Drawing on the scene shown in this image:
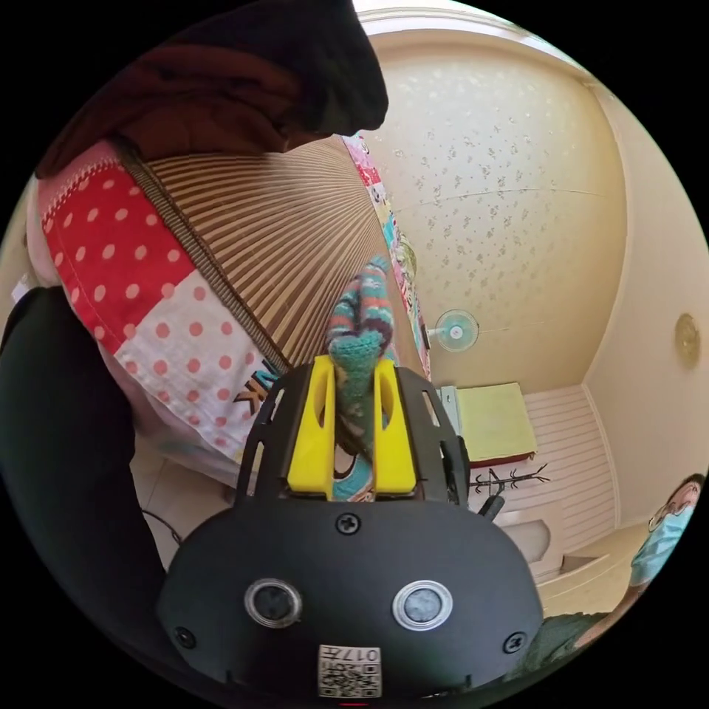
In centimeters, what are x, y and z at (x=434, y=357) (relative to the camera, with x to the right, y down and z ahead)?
(98.9, -5.7, 261.7)

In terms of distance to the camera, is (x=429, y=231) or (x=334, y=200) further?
(x=429, y=231)

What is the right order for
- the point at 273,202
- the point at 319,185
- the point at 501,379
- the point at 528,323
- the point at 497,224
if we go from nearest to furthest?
1. the point at 273,202
2. the point at 319,185
3. the point at 497,224
4. the point at 528,323
5. the point at 501,379

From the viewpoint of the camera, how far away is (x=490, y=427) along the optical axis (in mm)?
2397

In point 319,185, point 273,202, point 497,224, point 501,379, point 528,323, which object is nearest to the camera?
point 273,202

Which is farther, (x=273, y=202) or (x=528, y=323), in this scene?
(x=528, y=323)

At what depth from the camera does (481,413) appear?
8.420 feet

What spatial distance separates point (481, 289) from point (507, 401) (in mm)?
1716

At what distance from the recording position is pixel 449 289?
1.966 m

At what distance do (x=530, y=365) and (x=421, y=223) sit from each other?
2419mm

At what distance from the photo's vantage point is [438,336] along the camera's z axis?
6.607 ft

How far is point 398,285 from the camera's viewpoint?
45.29 inches

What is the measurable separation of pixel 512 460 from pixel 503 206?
9.591 feet

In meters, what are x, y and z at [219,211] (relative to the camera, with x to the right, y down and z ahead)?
(-0.126, -0.136, 0.134)

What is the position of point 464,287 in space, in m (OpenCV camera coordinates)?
(1.094, -0.768, 1.910)

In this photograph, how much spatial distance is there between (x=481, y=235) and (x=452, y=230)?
291 mm

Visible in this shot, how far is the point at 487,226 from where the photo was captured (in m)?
1.426

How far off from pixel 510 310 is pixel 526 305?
0.695 feet

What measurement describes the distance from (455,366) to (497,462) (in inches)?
57.00

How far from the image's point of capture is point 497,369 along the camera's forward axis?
2.571 m

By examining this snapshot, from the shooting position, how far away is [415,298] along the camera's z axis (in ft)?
5.971

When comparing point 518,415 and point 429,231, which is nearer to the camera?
point 429,231

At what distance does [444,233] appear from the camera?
5.176 feet
